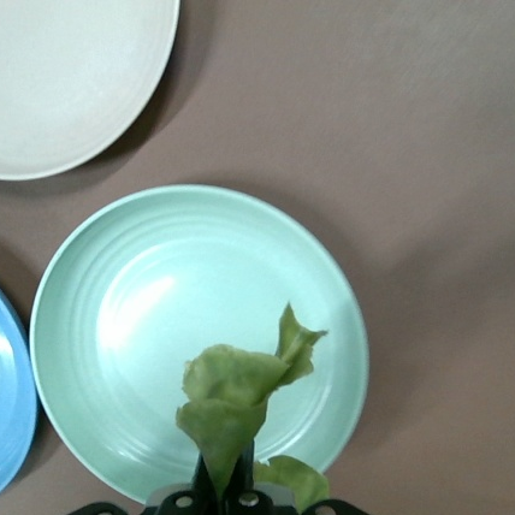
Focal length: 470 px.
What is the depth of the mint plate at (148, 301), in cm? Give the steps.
True size: about 19.0 cm
Opposite edges: (33, 366), (360, 308)
Apparent size = sqrt((360 - 33)^2 + (366 - 308)^2) = 332 px
Distance from the camera = focal length * true size / apparent size = 470 * 19.0 / 332 = 26.9 cm
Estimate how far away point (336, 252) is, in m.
0.266
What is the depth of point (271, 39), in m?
0.250
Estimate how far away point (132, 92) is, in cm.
25.1
